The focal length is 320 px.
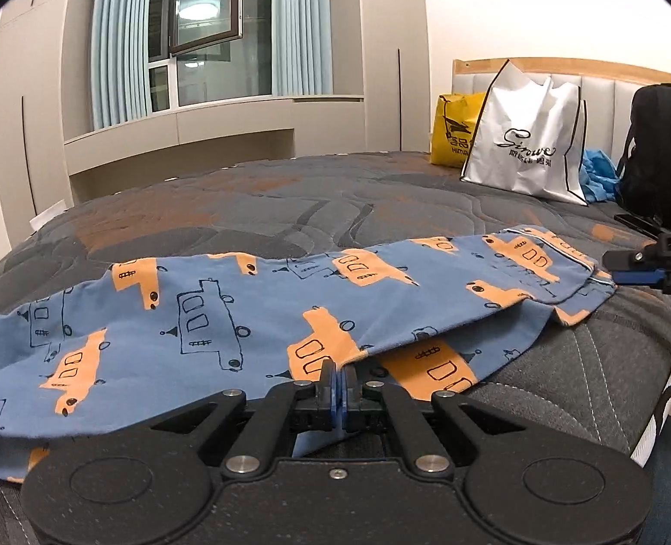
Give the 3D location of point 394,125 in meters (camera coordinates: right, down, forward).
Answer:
(0.398, -1.010, 2.026)

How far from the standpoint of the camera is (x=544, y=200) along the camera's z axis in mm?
627

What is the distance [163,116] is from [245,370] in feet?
5.906

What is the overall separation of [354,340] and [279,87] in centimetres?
233.2

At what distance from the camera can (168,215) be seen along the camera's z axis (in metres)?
0.572

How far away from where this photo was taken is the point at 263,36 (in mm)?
2150

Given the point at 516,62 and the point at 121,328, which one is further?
the point at 516,62

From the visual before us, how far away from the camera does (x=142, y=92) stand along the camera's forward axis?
163.0 centimetres

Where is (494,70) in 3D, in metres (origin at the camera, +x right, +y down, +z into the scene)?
(0.811, -1.068, 1.280)

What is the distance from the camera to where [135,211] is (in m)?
0.669

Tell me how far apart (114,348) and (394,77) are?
2261mm

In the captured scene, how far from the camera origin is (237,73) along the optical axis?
7.161 feet

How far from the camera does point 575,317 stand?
7.93 inches

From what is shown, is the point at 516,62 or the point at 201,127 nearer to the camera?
the point at 516,62

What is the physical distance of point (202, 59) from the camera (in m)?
1.982

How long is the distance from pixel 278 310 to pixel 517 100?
77.2 cm

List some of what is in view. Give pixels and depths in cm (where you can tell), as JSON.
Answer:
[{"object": "grey quilted bed", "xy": [291, 202], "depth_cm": 57.8}, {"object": "dark phone", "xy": [633, 220]}, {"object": "black backpack", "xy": [650, 146]}, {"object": "white shopping bag", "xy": [528, 141], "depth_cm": 60.1}, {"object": "yellow bag", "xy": [451, 129], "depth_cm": 87.9}]

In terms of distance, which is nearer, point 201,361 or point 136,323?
point 201,361
